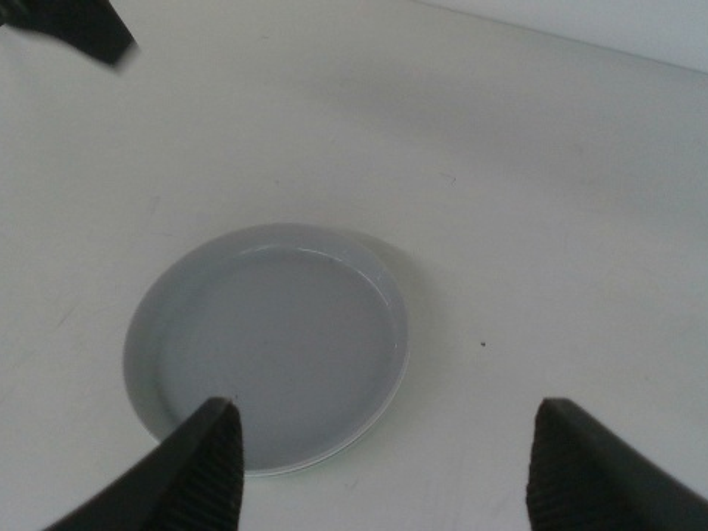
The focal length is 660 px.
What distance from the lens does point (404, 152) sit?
55.2 centimetres

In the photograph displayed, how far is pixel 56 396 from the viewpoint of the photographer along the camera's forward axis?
0.443 meters

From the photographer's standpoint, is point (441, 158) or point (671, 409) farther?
point (441, 158)

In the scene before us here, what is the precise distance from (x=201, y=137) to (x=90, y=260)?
0.148 m

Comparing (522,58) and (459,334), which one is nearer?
(459,334)

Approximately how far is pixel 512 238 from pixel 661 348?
4.88 inches

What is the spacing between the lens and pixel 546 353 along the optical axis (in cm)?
43.0

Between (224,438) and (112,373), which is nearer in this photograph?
(224,438)

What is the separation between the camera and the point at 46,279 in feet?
1.662

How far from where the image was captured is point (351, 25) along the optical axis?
66.8 centimetres

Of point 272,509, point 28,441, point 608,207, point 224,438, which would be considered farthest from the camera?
point 608,207

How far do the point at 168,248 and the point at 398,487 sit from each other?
0.255 meters

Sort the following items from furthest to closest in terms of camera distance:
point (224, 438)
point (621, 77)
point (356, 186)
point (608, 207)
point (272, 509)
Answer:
point (621, 77), point (356, 186), point (608, 207), point (272, 509), point (224, 438)

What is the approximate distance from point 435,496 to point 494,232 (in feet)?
0.659

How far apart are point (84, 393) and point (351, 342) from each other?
0.181 meters

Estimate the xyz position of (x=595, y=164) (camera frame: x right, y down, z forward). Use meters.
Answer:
(0.188, -0.079, 0.525)

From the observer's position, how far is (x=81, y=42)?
0.354 metres

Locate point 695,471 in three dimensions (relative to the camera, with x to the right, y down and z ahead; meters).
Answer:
(0.191, 0.115, 0.378)

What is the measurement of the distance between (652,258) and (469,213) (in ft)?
0.427

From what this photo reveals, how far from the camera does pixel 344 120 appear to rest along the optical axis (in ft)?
1.913

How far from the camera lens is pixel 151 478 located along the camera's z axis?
0.283 ft

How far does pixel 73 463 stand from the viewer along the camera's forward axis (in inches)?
16.20

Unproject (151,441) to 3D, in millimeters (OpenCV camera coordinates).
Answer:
(-127, 110, 416)
